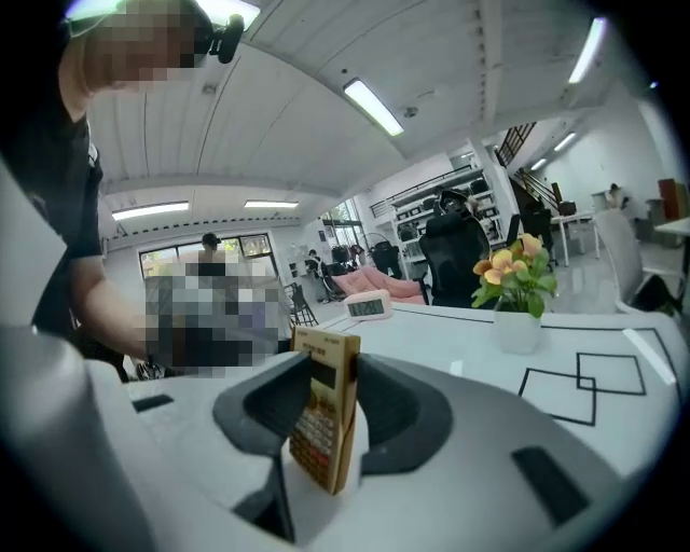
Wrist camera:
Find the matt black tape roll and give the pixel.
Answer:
not in the image
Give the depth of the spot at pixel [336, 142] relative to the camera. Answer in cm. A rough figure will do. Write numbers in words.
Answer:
two hundred fourteen centimetres
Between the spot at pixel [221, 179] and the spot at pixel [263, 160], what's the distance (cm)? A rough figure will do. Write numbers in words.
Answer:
seventy-five centimetres
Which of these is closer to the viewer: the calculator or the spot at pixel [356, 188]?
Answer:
the calculator
